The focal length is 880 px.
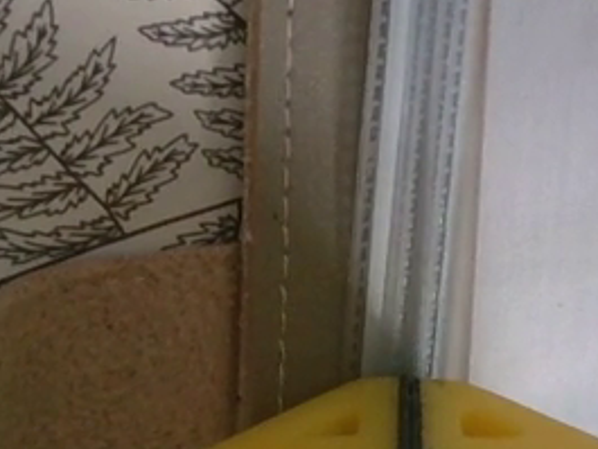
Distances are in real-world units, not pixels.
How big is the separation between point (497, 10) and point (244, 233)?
1.34 inches

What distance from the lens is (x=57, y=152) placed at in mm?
85

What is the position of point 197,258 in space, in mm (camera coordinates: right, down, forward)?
(-10, 3, 91)

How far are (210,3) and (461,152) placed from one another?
0.029 metres

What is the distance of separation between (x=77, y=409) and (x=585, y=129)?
58 millimetres

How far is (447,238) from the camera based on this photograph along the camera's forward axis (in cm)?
8.9

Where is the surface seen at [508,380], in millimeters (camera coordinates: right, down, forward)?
(23, 17, 95)

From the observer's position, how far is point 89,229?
8.7cm

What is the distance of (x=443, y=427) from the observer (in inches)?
3.18

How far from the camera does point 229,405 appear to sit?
0.096m

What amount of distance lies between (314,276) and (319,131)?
0.049 ft

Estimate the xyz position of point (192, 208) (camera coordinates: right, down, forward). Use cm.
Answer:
(-1.0, -0.2, 9.0)

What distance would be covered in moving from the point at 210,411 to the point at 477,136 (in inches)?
1.56

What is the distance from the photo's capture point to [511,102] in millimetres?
86

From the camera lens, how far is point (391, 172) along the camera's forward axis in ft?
0.291

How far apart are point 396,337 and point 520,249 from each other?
0.052 ft

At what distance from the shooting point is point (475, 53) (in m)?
0.083

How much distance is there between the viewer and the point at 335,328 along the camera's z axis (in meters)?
0.095
